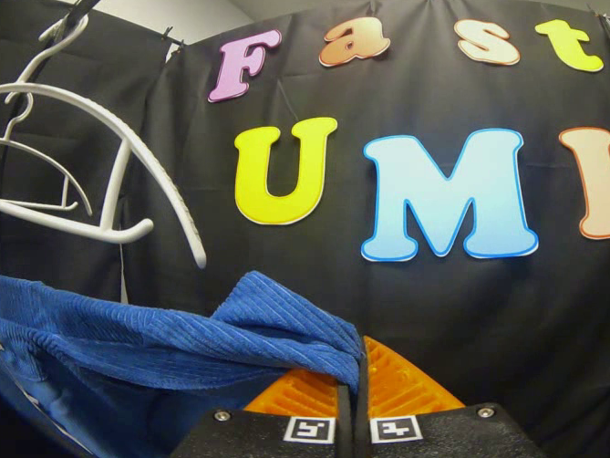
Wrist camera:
(1) Locate a blue garment and estimate the distance from the camera (mm).
Solution: (132, 336), 125 millimetres
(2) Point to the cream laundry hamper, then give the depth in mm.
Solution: I can't tell, because I don't see any cream laundry hamper.
(3) How much distance separates the camera from the spot at pixel (318, 55)? A rough figure will do. Reply in plain English.
Solution: The range from the camera to the spot at pixel (318, 55) is 771 millimetres.
(4) Is the camera more than 300 millimetres away from the spot at pixel (342, 278)?
Solution: Yes.
